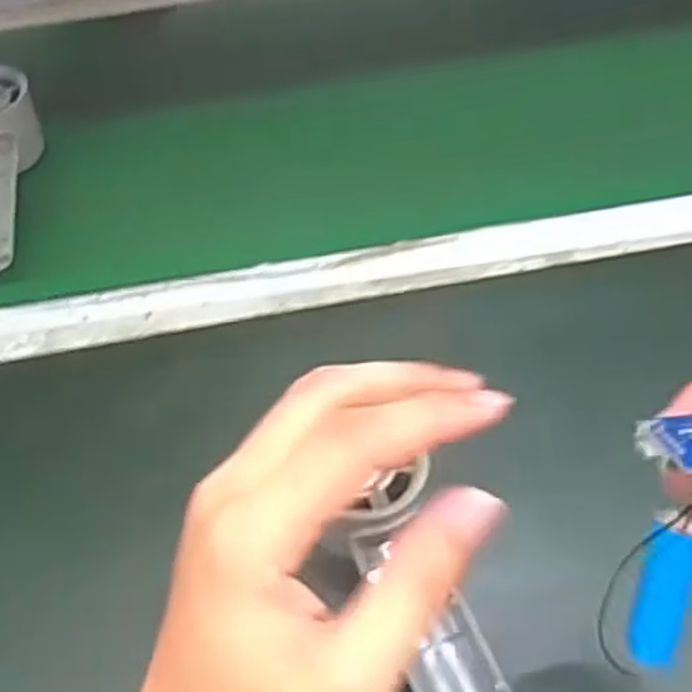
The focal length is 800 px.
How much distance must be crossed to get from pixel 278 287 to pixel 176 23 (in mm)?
313

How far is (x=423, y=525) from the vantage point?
228mm

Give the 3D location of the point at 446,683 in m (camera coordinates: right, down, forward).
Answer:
(0.039, 0.135, 0.343)

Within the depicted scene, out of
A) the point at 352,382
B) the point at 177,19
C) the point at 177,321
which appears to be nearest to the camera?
the point at 352,382

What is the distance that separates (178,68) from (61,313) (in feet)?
1.005

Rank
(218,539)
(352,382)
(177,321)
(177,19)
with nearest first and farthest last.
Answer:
(218,539) < (352,382) < (177,321) < (177,19)

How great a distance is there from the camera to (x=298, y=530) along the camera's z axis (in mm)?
214

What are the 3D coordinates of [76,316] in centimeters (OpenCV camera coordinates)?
(-15.8, -1.7, 45.8)

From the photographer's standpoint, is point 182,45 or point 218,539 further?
point 182,45

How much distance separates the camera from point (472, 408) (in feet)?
0.754

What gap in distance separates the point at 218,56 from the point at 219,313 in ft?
1.056

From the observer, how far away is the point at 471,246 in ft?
1.620

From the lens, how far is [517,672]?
0.505 metres

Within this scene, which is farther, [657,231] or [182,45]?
[182,45]

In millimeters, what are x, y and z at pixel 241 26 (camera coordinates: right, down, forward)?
(-91, -280, 678)

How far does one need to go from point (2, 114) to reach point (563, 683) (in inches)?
19.36

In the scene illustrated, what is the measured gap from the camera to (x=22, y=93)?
511 mm

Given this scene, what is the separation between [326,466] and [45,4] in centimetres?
61.9

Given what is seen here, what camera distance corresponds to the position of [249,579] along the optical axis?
0.692ft

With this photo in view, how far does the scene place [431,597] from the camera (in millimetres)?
223

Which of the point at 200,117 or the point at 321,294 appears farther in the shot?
the point at 200,117

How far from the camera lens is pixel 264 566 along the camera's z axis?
8.31 inches

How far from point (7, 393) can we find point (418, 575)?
280 mm
